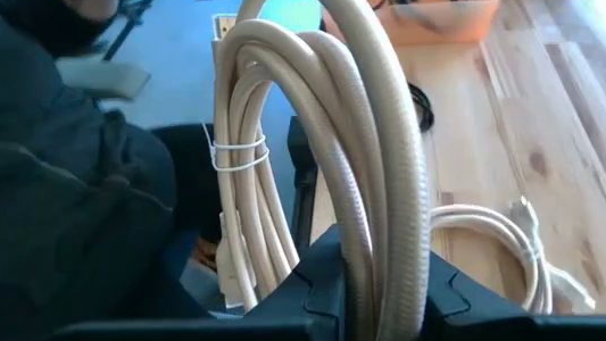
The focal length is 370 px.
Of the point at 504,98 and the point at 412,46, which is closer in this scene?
the point at 504,98

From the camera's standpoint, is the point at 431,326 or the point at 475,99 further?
the point at 475,99

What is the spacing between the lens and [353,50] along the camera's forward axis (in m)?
0.070

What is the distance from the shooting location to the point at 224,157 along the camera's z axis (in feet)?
0.449

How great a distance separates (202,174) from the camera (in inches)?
26.16

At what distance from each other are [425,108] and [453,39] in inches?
6.24

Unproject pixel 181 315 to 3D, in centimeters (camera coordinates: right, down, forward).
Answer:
(-18.9, 22.7, 58.5)

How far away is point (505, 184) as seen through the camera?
1.263 ft

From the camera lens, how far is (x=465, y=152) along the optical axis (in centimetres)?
42.1

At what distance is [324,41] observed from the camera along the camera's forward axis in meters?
0.082

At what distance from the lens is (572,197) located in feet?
1.180

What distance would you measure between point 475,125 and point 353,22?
1.403 feet

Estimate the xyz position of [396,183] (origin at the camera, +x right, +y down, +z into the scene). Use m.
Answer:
(0.017, 0.002, 0.065)

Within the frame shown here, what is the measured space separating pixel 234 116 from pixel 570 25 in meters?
0.618

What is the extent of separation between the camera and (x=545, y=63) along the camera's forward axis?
48.8 centimetres

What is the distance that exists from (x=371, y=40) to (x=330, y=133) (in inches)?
0.85

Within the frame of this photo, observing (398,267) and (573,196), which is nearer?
(398,267)

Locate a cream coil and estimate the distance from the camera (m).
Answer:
[338, 165], 0.079 m
